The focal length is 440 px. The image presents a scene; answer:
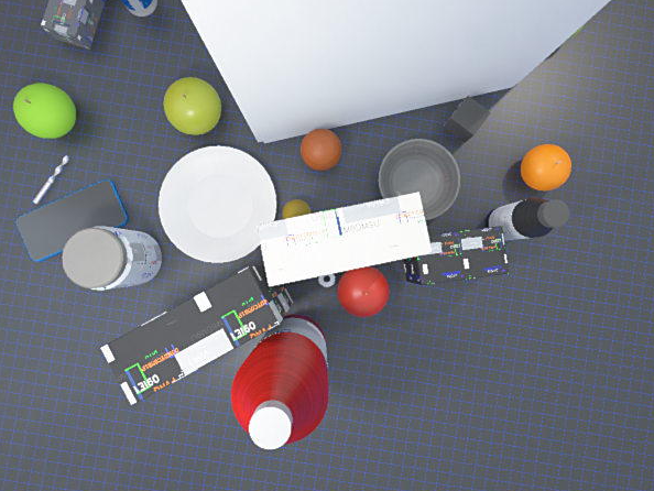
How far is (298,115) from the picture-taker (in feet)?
1.819

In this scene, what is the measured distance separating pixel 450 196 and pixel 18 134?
0.621 m

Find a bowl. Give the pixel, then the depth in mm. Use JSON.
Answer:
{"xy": [421, 175], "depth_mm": 639}

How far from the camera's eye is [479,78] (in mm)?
576

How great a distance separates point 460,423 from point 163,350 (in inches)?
17.05

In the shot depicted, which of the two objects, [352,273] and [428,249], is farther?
[352,273]

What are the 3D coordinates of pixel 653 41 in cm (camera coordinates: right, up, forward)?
(48.4, 30.3, 65.4)

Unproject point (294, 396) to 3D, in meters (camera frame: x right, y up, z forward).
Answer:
(-0.026, -0.121, 0.356)

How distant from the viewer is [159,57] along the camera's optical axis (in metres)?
0.644

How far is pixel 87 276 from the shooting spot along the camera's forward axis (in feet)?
1.675

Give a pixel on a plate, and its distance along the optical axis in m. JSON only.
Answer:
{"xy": [216, 204], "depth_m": 0.634}

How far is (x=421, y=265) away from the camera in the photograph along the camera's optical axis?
0.544 meters

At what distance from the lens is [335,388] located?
0.632m

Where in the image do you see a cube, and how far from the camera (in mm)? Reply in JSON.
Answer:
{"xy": [467, 119], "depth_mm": 607}

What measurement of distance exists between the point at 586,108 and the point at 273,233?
1.724ft

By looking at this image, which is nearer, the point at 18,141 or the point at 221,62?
the point at 221,62

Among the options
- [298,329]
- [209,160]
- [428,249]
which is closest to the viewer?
[428,249]

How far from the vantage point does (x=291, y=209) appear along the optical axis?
0.601 metres

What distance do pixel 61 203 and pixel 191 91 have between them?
24.8 centimetres

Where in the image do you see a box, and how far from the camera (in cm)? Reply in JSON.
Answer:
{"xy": [196, 333], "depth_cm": 42.2}

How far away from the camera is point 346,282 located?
0.584 meters
